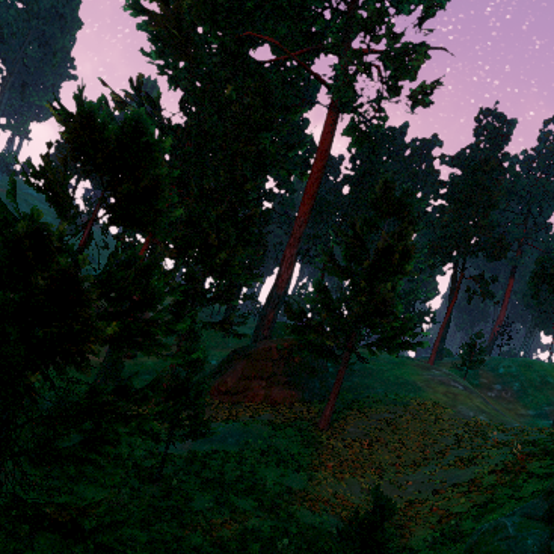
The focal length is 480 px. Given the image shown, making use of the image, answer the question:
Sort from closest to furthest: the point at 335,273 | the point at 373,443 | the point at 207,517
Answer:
the point at 207,517 < the point at 373,443 < the point at 335,273

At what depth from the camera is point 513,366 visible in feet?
192

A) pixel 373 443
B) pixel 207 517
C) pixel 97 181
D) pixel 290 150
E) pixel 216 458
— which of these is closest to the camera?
pixel 207 517

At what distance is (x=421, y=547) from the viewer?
16.5 meters

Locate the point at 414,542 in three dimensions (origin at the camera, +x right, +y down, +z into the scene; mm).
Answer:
(5306, 10260, 17142)

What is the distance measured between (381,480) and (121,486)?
12.9 meters

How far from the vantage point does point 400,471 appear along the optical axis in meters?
25.2

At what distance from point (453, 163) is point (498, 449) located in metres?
54.8

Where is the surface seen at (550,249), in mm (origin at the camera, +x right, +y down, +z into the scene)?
(44371, -3719, 79891)

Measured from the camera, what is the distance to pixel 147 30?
48.0 meters

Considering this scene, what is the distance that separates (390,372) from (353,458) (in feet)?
62.9

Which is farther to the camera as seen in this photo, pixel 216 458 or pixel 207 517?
pixel 216 458

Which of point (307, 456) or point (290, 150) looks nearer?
point (307, 456)

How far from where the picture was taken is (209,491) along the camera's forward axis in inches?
723

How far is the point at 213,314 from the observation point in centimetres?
7610

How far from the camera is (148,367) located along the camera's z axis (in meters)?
43.7

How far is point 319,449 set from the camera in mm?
26027

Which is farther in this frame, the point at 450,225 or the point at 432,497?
the point at 450,225

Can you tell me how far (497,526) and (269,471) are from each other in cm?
1139

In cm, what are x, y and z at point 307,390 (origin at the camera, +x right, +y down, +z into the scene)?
(236, 897, 3650)

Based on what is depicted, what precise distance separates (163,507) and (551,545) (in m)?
12.4

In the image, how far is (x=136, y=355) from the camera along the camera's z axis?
46.3 meters

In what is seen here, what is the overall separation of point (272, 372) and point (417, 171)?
5064 centimetres
